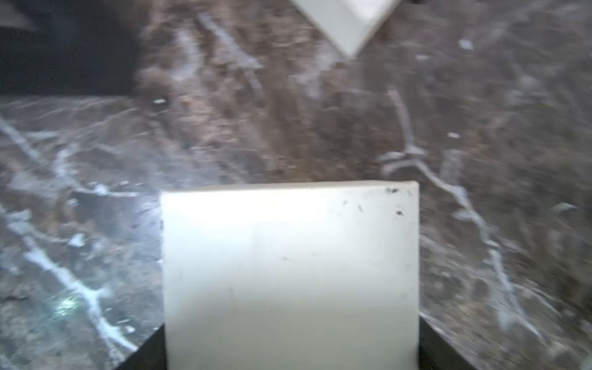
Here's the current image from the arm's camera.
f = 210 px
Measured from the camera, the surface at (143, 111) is 14 cm away.
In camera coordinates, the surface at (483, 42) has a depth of 14 cm.
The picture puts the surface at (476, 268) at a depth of 16 cm.
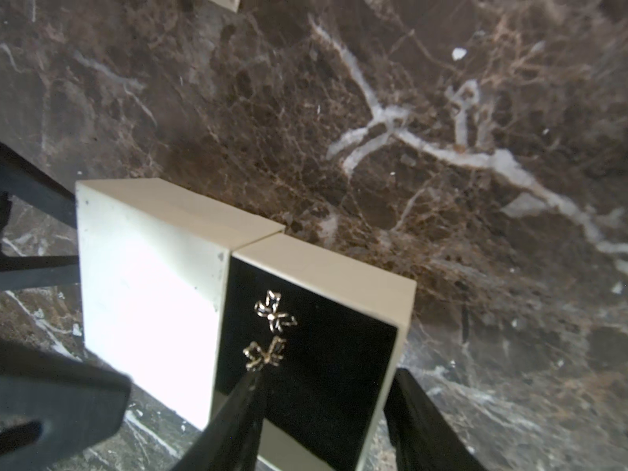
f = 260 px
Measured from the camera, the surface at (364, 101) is 10 cm away.
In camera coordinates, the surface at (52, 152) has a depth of 17 cm.
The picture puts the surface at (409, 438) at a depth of 7 cm.
